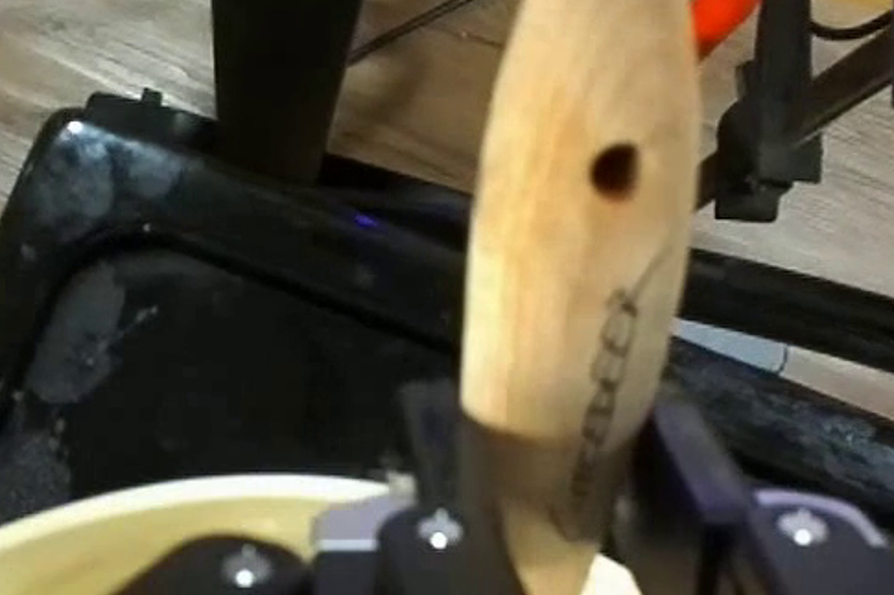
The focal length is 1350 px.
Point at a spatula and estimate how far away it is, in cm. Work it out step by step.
Location: (577, 238)
Edge pixels: (466, 254), (684, 281)
Apparent size = sqrt((684 - 466)**2 + (281 - 254)**2) = 220 px
Physical size ~ 2.4 cm
Depth = focal length * physical size / apparent size = 1350 * 2.4 / 220 = 14.7 cm
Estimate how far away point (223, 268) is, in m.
0.356
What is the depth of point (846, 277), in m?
1.323
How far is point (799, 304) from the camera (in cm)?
43.5
